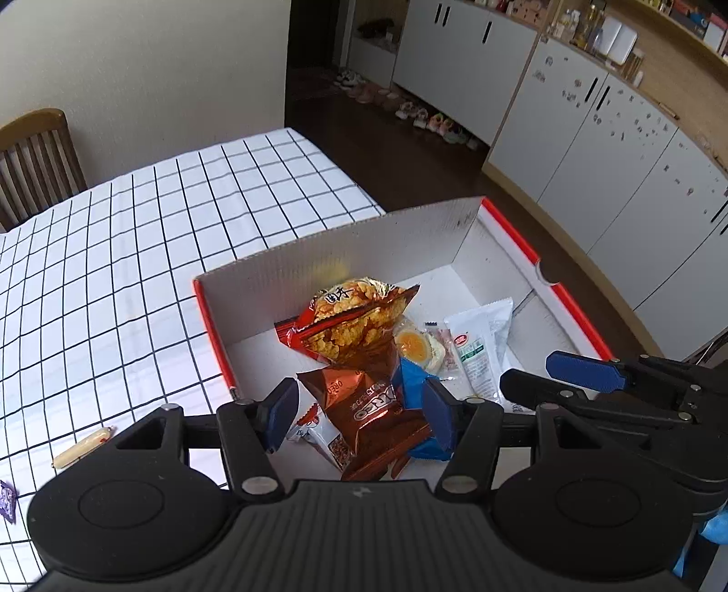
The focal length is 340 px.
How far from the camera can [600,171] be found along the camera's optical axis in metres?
1.20

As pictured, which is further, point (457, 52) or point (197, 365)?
point (457, 52)

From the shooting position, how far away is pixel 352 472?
19.3 centimetres

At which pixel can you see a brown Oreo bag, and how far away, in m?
(369,410), 0.202 m

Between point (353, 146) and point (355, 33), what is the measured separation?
1330mm

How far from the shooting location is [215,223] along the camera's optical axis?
1.219 ft

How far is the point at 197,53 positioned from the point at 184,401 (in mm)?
1042

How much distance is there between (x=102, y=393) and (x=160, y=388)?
0.07m

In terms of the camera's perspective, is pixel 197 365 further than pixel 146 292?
No

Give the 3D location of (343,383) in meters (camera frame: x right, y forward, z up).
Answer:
(-0.011, 0.221, -0.052)

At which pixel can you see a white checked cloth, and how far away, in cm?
(137, 273), 31.8 cm

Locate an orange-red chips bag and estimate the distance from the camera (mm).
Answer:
(355, 319), 250 mm

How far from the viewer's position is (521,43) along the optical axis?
3.886 feet

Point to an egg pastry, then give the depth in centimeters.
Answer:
(417, 346), 28.6 centimeters

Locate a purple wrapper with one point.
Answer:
(7, 499)

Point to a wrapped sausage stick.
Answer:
(82, 449)

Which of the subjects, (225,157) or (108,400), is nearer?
(108,400)

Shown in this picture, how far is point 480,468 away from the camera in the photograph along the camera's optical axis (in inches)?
2.55

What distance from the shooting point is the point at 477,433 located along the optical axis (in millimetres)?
81

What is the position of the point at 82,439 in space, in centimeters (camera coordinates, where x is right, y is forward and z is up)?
(-25.2, 21.2, -12.2)

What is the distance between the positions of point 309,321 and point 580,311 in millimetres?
228

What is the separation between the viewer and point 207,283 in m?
0.22

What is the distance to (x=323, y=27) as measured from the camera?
2.07 metres
